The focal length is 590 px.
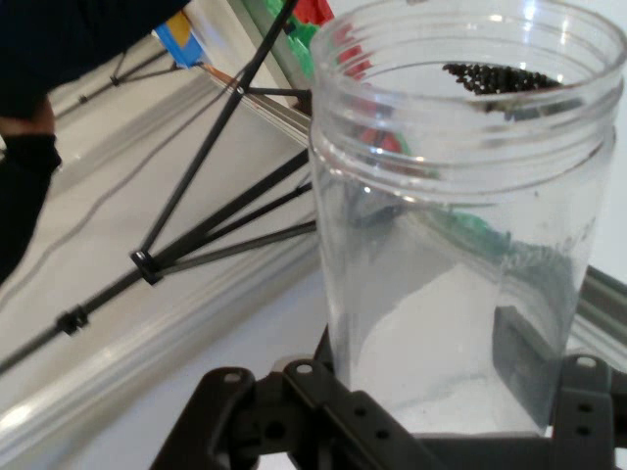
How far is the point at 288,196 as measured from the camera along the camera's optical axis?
3.488 ft

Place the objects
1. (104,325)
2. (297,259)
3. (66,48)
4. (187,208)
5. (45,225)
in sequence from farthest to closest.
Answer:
(45,225)
(187,208)
(104,325)
(297,259)
(66,48)

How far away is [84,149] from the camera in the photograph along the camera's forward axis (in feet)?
8.751

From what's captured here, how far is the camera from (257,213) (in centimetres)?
102.9

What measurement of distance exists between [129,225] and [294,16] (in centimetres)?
102.0

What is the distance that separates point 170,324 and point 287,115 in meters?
0.752

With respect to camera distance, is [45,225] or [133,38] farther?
[45,225]

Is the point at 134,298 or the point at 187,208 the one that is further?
the point at 187,208

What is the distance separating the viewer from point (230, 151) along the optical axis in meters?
1.913

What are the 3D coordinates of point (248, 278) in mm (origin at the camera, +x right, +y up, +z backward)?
(-130, -86, -1176)

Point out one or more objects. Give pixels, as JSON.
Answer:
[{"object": "jar", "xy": [461, 246]}]

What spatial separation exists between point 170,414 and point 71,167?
1.838 metres

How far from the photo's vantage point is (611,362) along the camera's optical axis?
66.2cm

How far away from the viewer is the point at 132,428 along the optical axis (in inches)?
42.95

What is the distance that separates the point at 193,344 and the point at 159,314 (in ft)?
0.310

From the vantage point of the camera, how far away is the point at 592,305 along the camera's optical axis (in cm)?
67.3

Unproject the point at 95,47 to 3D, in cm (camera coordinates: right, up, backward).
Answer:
(-31.9, 27.6, -87.5)

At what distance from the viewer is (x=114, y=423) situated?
3.683 feet
